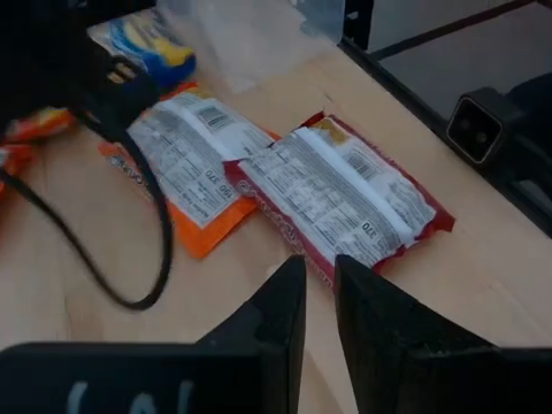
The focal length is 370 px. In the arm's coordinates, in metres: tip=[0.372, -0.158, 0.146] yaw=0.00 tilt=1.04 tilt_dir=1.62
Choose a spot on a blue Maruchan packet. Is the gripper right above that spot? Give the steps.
Blue Maruchan packet: pixel (136, 38)
Going straight down, the gripper lands at: (331, 397)
Error right in the image ≈ -0.189 m
Error up in the image ≈ 0.354 m
Image right, in the arm's axes = (cos(yaw), sin(yaw)) = (cos(0.00), sin(0.00)) = (1.000, 0.000)
Image up, in the arm's axes = (-sin(yaw), cos(yaw)) = (0.000, 1.000)
Move = error right × image right + error up × image up = -0.189 × (1.000, 0.000) + 0.354 × (0.000, 1.000) = (-0.189, 0.354) m
Target = tip + move = (0.372, -0.158) + (-0.189, 0.354) = (0.183, 0.196) m
Distance to move = √((-0.189)² + 0.354²) = 0.401 m
Lined up (within 0.02 m)? 0.401 ≥ 0.02, so no
